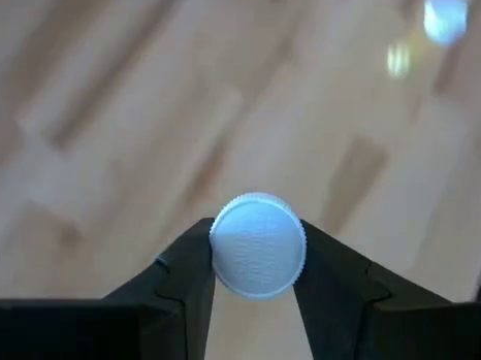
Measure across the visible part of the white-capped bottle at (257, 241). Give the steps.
Actual size ≈ 2.8 cm
Edge pixels: (257, 193), (257, 298)
Apparent size = 298 - 193 = 105 px
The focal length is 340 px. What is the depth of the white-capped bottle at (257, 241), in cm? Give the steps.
Depth = focal length × actual size / apparent size = 340 × 2.8 / 105 = 9.1 cm
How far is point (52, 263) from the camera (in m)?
0.230
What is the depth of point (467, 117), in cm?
28.6
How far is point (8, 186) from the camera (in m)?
0.237
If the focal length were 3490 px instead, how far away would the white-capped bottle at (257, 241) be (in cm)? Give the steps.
Depth = focal length × actual size / apparent size = 3490 × 2.8 / 105 = 93.1 cm
